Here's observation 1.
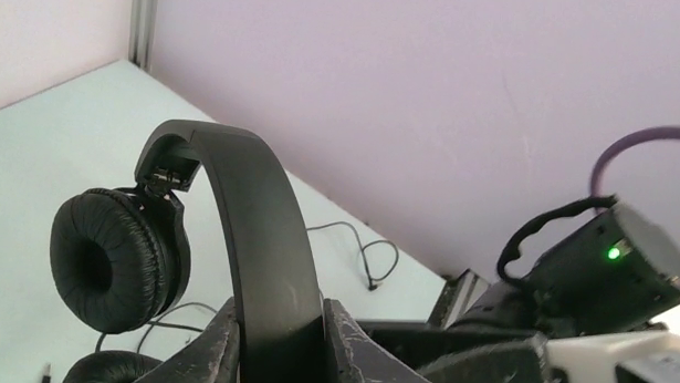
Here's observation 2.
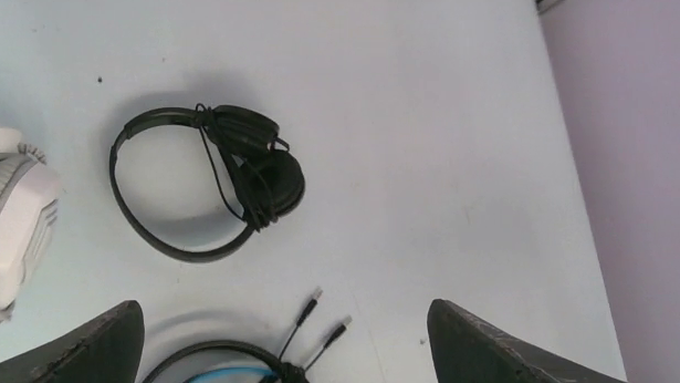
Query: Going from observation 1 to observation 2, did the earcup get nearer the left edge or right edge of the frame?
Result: right edge
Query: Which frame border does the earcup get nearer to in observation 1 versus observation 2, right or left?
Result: left
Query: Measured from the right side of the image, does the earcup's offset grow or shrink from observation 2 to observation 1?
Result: grow
